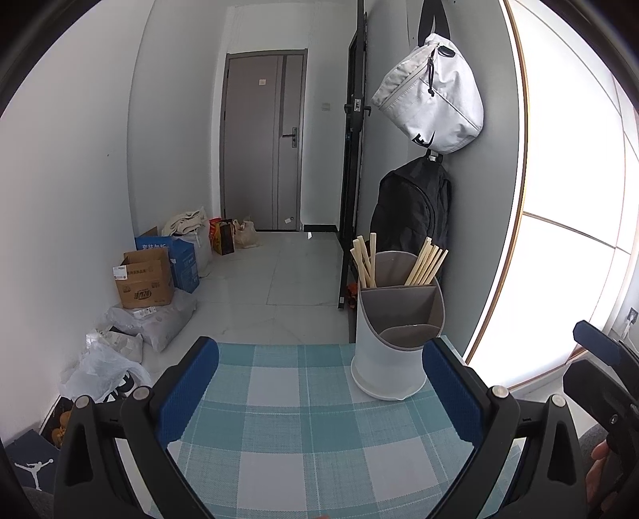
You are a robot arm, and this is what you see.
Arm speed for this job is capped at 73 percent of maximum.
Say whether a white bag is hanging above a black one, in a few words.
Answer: Yes, it is.
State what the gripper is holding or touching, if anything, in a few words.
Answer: Nothing, it's empty.
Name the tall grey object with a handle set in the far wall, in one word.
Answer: Door
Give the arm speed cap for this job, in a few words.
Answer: 73 percent of maximum
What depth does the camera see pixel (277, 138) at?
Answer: Estimated at 222 centimeters.
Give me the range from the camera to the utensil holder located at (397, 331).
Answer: Roughly 28 centimeters.
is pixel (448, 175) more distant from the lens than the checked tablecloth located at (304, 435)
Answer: Yes.
